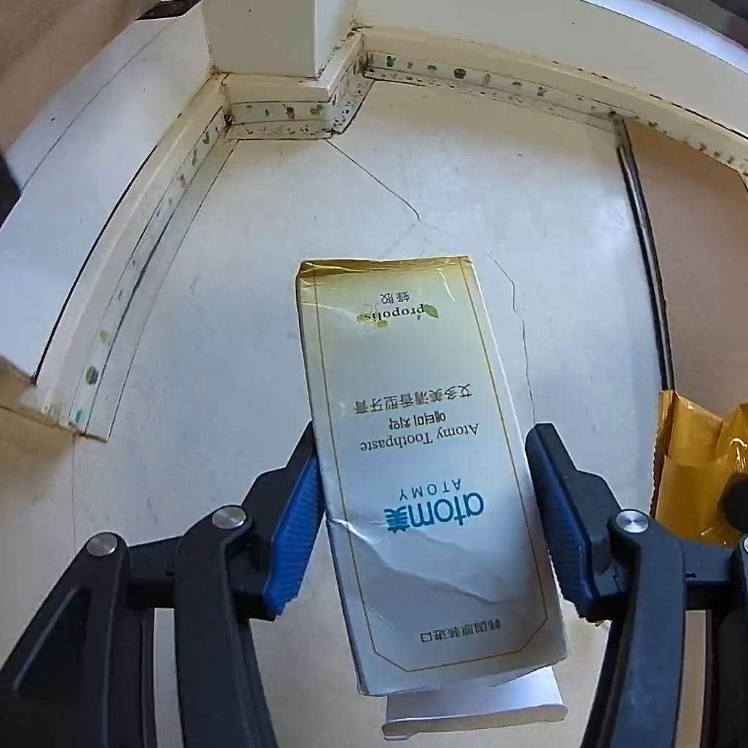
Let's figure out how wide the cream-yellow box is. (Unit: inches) 1.9 inches
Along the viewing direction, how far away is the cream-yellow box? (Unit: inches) 3.7 inches
